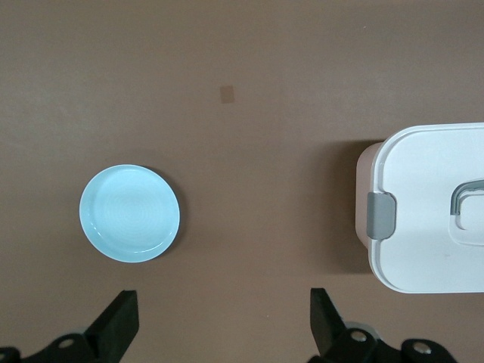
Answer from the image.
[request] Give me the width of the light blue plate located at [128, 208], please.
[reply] 18.6 cm
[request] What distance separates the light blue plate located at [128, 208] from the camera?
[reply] 55.2 cm
